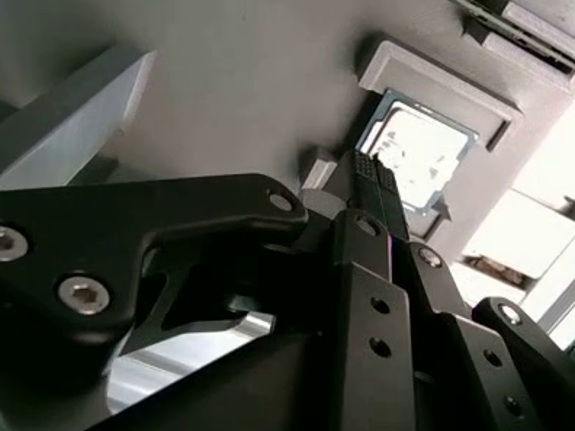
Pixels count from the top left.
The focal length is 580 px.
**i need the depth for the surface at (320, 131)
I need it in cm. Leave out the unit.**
21.6

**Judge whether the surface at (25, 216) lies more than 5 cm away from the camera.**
yes

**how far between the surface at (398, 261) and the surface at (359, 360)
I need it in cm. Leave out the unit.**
5.4

